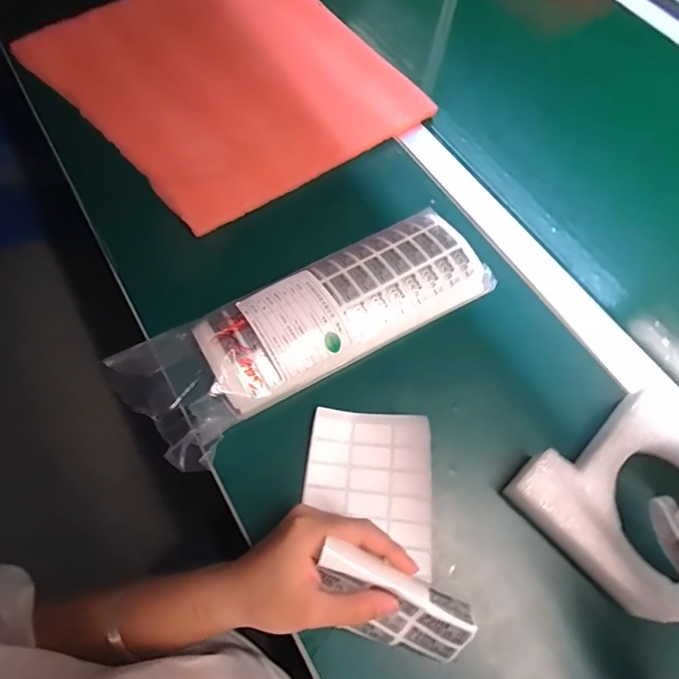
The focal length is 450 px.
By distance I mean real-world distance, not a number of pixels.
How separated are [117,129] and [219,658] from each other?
0.48m

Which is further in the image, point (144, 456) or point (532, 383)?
point (144, 456)

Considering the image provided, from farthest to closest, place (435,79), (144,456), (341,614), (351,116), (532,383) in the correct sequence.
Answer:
(435,79) → (144,456) → (351,116) → (532,383) → (341,614)

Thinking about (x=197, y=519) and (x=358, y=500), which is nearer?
(x=358, y=500)

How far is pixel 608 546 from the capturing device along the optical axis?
0.32 metres

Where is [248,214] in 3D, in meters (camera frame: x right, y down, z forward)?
(-0.096, -0.133, 0.475)

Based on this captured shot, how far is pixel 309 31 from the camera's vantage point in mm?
546

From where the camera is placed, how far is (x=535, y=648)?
329 mm

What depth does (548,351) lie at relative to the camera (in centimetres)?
41.8

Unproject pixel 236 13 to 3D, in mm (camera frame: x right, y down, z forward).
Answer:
(-124, -392, 538)

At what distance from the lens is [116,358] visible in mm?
382

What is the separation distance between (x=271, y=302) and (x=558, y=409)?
0.895 ft

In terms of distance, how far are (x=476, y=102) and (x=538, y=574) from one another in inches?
42.53

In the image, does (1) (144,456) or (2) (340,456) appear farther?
(1) (144,456)

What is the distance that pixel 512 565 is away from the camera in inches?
13.81

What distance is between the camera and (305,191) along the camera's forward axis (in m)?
0.50

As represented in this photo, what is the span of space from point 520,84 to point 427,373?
913 millimetres

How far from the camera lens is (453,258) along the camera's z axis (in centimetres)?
43.0

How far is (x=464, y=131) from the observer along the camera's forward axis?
1154 mm

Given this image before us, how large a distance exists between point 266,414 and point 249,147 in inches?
11.10

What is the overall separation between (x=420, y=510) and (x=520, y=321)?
20.3 cm

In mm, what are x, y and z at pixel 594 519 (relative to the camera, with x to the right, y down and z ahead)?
(185, 130, 324)

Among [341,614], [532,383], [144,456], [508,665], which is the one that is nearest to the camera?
[341,614]
